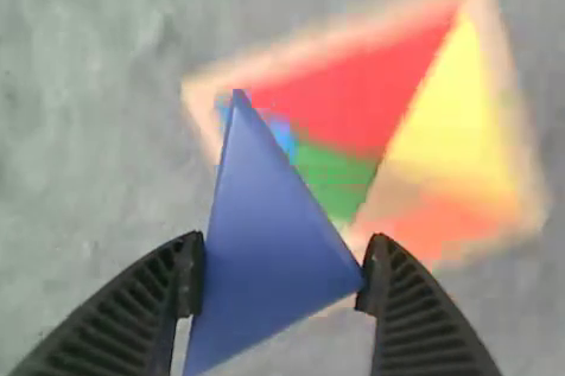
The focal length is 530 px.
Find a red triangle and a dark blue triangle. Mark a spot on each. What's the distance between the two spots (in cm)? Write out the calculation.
Red triangle: pixel (359, 94), depth ≈ 20.6 cm
Dark blue triangle: pixel (258, 193), depth ≈ 12.4 cm
Gap in the image plane ≈ 5.1 cm
Depth gap = 20.6 - 12.4 = 8.2 cm
Distance = √(gap in the image plane² + depth gap²) = √(5.1² + 8.2²) = 9.7 cm
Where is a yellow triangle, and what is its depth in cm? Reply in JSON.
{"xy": [454, 129], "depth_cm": 21.4}
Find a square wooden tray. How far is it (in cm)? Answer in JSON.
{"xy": [329, 33], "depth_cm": 20.3}
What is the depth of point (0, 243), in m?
0.228
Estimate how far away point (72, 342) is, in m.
0.090
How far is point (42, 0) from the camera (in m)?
0.194
